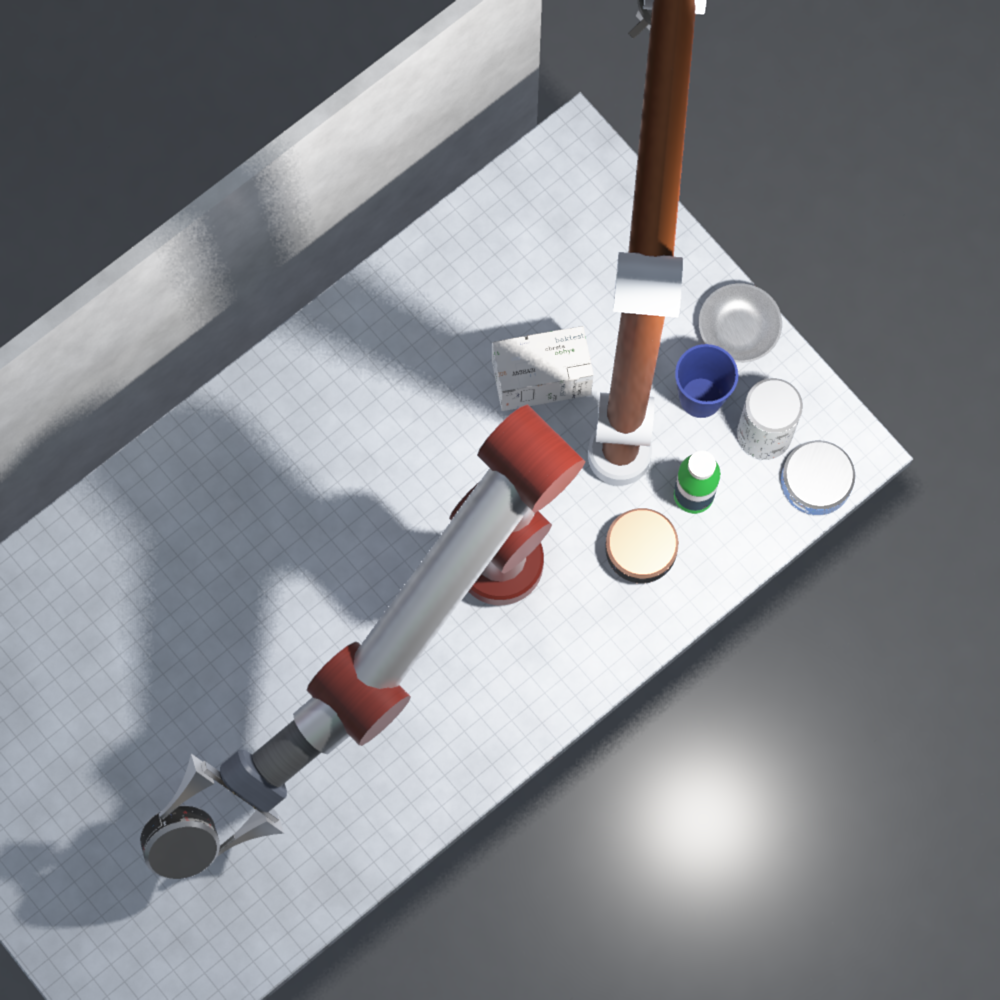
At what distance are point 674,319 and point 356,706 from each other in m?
0.669

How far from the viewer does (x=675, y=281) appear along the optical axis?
2.592 meters

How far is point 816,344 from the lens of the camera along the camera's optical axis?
12.996 ft

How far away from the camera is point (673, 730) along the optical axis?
381.3 cm

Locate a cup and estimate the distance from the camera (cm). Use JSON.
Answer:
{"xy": [705, 379], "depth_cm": 327.7}

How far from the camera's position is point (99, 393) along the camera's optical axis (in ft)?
10.929

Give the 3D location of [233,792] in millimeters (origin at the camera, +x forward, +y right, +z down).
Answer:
(3006, -293, 322)

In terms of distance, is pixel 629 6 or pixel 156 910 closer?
pixel 156 910

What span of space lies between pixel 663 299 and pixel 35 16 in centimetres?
180.2

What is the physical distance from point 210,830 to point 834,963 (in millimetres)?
1079

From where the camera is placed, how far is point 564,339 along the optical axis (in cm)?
321.1

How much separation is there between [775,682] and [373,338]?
0.884m

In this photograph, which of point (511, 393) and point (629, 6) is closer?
point (511, 393)

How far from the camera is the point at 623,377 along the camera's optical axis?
287.4 cm

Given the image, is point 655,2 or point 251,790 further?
point 251,790

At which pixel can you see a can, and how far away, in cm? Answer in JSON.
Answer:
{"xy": [769, 418], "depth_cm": 314.1}

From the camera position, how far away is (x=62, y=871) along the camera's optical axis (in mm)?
3126

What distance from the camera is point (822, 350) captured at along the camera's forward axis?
12.988 feet

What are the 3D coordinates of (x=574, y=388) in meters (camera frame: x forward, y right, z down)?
(3.236, 0.088, -0.132)
